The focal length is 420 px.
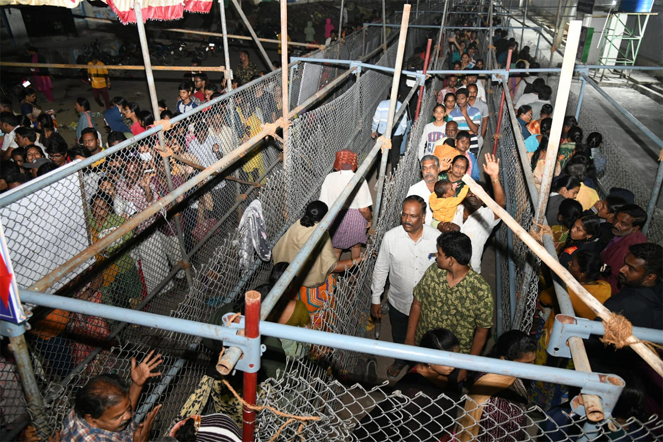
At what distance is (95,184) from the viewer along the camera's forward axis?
4.22m

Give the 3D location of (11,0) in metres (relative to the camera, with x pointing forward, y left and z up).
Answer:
(3.92, 3.00, 2.07)

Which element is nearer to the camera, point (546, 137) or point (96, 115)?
point (546, 137)

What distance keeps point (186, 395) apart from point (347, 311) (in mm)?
1828

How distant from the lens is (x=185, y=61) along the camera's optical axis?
22.5 m

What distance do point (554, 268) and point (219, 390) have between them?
2.47 m

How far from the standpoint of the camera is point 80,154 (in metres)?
5.32

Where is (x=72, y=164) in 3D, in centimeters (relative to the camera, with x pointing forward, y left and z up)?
(321, 199, 43)

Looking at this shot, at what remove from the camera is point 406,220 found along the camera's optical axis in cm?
386

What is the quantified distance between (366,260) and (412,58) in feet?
26.7

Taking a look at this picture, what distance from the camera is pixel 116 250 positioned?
4.12 metres

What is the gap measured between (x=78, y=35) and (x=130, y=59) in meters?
7.06

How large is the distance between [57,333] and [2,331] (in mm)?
1382

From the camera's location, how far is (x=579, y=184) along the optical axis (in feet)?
15.9

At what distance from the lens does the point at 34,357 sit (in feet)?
9.25

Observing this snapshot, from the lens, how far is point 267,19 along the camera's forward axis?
94.3 feet

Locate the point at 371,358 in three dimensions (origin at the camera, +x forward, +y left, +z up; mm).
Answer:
(4578, -432, -1502)

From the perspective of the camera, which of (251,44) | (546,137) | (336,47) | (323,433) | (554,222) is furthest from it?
(251,44)

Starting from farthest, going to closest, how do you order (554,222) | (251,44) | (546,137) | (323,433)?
(251,44) > (546,137) > (554,222) > (323,433)

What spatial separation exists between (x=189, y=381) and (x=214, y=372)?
0.84m

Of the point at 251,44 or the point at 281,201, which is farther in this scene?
the point at 251,44

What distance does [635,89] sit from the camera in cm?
1712

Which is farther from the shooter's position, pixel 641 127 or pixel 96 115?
pixel 96 115
